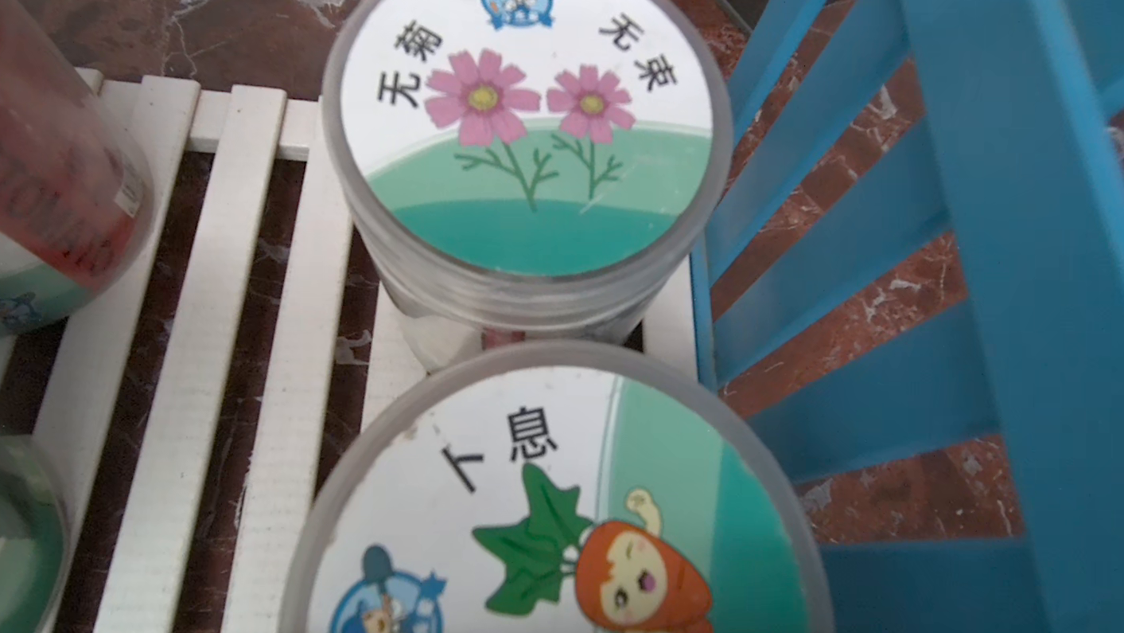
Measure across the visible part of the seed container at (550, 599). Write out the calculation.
Real size: about 8.3 cm
Edges: (287, 584), (826, 584)
Apparent size = 826 - 287 = 539 px
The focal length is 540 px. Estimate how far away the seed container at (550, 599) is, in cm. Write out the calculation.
Distance = focal length * real size / apparent size = 540 * 8.3 / 539 = 8.3 cm
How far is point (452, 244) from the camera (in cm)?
9.8
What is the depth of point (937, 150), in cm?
8.9
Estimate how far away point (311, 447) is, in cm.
16.6
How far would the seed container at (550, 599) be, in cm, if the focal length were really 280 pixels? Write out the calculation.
Distance = focal length * real size / apparent size = 280 * 8.3 / 539 = 4.3 cm
